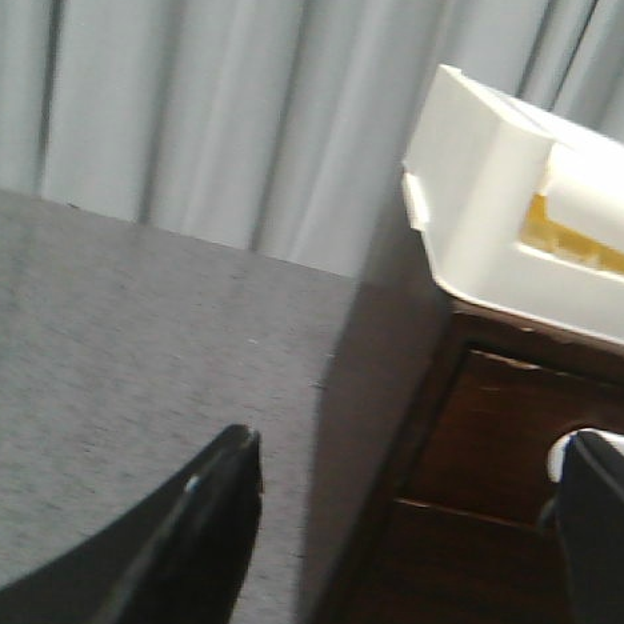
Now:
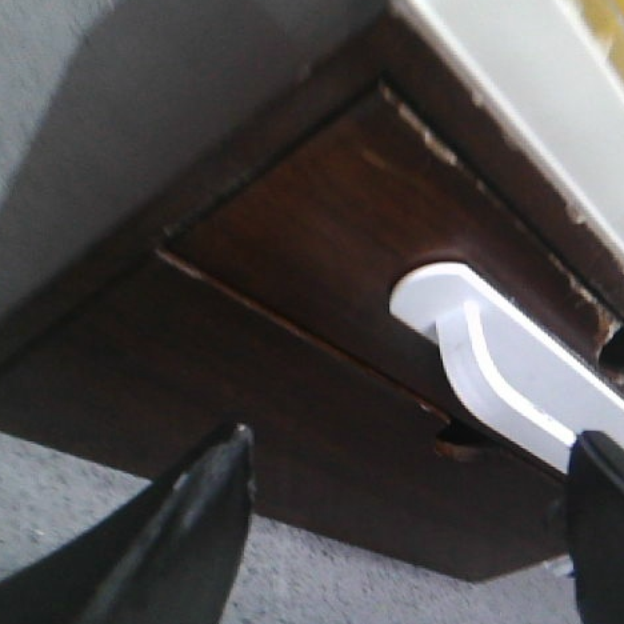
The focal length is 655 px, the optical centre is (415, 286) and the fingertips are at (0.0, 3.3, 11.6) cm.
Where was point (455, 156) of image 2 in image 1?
[535, 365]
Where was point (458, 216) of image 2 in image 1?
[560, 398]
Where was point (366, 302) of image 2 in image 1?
[534, 480]
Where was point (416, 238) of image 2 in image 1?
[546, 424]
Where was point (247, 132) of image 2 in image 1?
[417, 406]
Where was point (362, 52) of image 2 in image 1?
[450, 339]
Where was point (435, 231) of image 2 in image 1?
[554, 414]
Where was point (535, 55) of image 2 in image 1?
[549, 288]
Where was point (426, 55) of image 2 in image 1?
[484, 322]
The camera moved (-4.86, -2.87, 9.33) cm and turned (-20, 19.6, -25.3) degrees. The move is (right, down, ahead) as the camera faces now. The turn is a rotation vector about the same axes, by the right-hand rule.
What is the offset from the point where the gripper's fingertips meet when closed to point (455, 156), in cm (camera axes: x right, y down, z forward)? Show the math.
Same point in image 1: (535, 365)
Lens distortion: small
Corrected for the turn = (535, 365) rotated by (20, -19.6, 25.3) degrees = (319, 133)
Parallax in x = 319 - 455 = -136 px
Pixels from centre = 319 - 415 = -96 px
Depth = (focal length * move right - pixels from centre * move ahead) / parallax = (655 * (-4.86) - (-96) * 9.33) / (-136) = (-3183.3 - (-895.68)) / (-136) = -2287.62 / (-136) = 16.8 cm
Right of the camera = (x - centre x) * depth / focal length = (455 - 415) * 16.8 / 655 = 1.0 cm
Down from the camera = (y - centre y) * depth / focal length = (156 - 286) * 16.8 / 655 = -3.3 cm
From the fingertips = (right, down, depth) - fingertips = (1.0, -3.3, 16.8) - (0.0, 3.3, 11.6) = (1.0, -6.6, 5.2) cm
Between the fingers? no
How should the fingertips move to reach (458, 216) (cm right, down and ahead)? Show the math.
Same point in image 1: (560, 398)
Lens distortion: small
Corrected for the turn = (560, 398) rotated by (20, -19.6, 25.3) degrees = (328, 174)
Parallax in x = 328 - 458 = -130 px
Pixels from centre = 328 - 415 = -87 px
Depth = (focal length * move right - pixels from centre * move ahead) / parallax = (655 * (-4.86) - (-87) * 9.33) / (-130) = (-3183.3 - (-811.71)) / (-130) = -2371.59 / (-130) = 18.2 cm
Right of the camera = (x - centre x) * depth / focal length = (458 - 415) * 18.2 / 655 = 1.2 cm
Down from the camera = (y - centre y) * depth / focal length = (216 - 286) * 18.2 / 655 = -1.9 cm
From the fingertips = (right, down, depth) - fingertips = (1.2, -1.9, 18.2) - (0.0, 3.3, 11.6) = (1.2, -5.2, 6.6) cm
Between the fingers? no
